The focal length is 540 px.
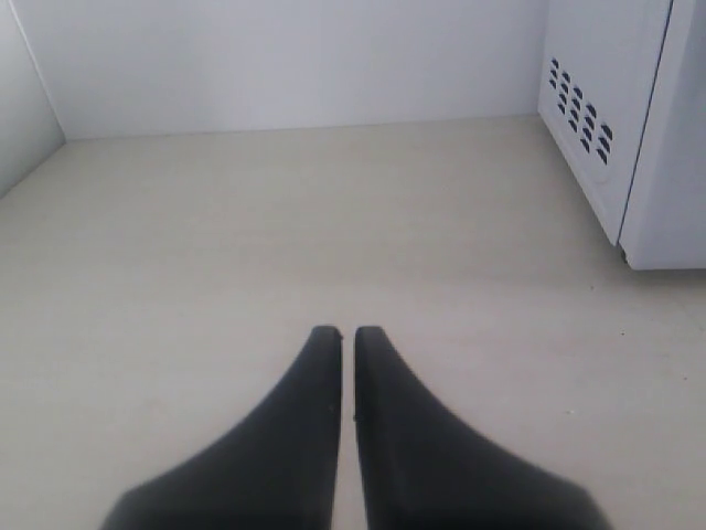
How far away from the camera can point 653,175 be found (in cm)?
34.1

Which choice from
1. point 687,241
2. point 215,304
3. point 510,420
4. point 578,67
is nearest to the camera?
point 510,420

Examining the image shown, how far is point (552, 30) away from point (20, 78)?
588 millimetres

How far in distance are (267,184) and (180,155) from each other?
0.149 metres

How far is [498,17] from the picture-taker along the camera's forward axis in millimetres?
588

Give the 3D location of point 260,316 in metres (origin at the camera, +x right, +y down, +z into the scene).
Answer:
(-0.066, 0.056, 0.400)

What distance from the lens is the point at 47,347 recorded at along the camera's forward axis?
395mm

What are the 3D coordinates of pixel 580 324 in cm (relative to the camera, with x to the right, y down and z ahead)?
(15.5, 5.6, 36.8)

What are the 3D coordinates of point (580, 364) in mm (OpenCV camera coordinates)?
(142, 77, 338)

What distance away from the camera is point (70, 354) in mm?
386

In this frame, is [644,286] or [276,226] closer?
[644,286]

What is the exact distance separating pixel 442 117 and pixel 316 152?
163mm

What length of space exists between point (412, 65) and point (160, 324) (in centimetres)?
40.2

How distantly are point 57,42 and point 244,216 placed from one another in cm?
32.9

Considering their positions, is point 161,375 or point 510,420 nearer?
point 510,420

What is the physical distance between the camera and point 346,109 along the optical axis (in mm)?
661

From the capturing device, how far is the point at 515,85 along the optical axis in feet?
2.072

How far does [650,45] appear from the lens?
33.8 centimetres

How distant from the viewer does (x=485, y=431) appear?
30.4 centimetres

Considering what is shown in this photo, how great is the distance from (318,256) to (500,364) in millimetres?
178

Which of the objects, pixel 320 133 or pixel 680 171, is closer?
pixel 680 171

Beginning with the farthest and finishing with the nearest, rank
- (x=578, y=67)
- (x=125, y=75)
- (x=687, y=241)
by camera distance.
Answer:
(x=125, y=75), (x=578, y=67), (x=687, y=241)

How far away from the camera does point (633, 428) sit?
29.9cm
